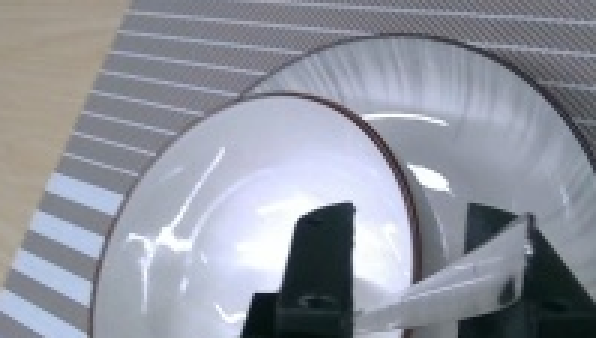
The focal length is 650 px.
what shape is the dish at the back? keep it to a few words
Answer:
round, with a curved rim
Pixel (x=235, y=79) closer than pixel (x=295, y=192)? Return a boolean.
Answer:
false
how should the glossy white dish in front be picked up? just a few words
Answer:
gently, by its rim
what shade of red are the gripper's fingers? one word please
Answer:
black
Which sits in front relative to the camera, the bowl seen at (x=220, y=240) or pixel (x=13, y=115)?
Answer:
the bowl seen at (x=220, y=240)
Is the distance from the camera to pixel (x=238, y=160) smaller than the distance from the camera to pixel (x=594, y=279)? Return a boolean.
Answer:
false
